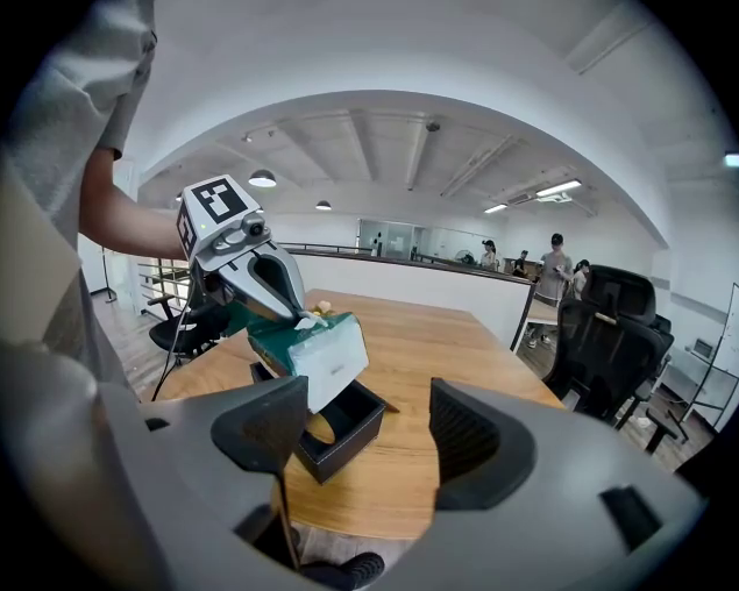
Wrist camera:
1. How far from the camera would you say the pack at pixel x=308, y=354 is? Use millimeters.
It's roughly 145 mm from the lens.
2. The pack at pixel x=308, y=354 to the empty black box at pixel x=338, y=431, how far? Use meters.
About 0.225 m apart.
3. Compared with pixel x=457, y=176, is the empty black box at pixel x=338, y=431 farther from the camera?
No
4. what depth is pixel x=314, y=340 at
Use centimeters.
Maybe 15.0 cm.
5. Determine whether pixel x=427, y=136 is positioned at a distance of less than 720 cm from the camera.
Yes
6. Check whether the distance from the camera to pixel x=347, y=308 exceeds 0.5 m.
Yes
